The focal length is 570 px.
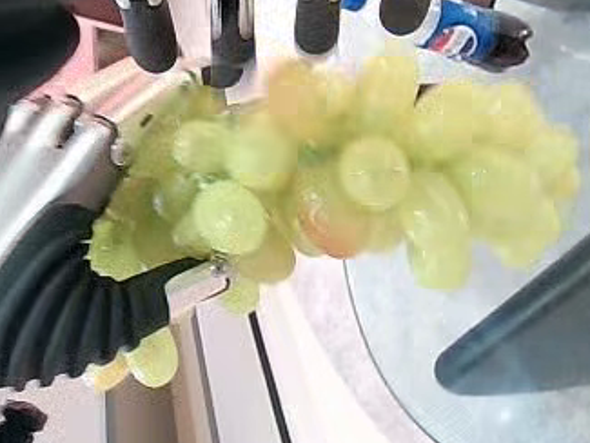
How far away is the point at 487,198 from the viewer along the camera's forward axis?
16.3cm

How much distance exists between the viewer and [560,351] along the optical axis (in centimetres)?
59.6

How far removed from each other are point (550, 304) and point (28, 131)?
1.844 ft

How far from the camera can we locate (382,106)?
165 millimetres

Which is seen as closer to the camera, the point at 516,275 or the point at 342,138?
the point at 342,138

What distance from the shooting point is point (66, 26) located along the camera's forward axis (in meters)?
0.066

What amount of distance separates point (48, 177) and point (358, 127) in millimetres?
96

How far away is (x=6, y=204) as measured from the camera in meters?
0.175

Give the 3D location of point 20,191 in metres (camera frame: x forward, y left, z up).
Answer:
(0.175, 0.085, 0.009)

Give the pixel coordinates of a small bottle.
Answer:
(452,26)

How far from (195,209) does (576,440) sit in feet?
1.748

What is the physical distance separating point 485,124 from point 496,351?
21.76 inches

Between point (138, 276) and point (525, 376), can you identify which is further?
point (525, 376)

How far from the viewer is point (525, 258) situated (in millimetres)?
176

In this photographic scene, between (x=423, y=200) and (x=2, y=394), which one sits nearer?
(x=423, y=200)

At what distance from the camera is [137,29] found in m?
0.155

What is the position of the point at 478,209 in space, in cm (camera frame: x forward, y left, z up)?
(16.5, -5.2, 0.3)

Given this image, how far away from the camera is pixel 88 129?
179 millimetres
